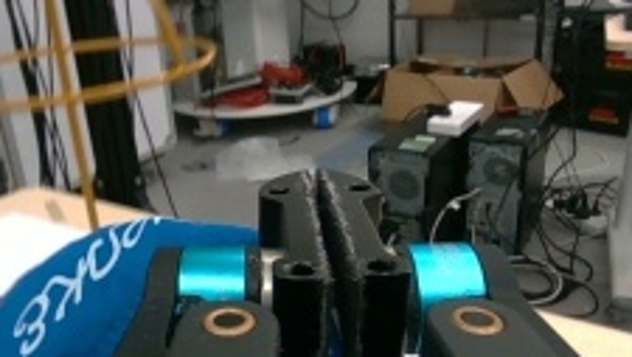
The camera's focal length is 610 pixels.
**Question:** What distance is the point at (7, 170) from the camera at in metres? Return JSON.
**Answer:** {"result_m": 1.90}

**Question:** What distance is the point at (268, 85) from the camera at in metres? Return JSON.
**Answer:** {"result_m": 3.05}

**Question:** What distance is the point at (273, 302) from the camera at in metres? Return JSON.
**Answer:** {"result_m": 0.08}

**Question:** What distance is the point at (414, 35) from the camera at in metres? Return JSON.
**Answer:** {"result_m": 3.45}

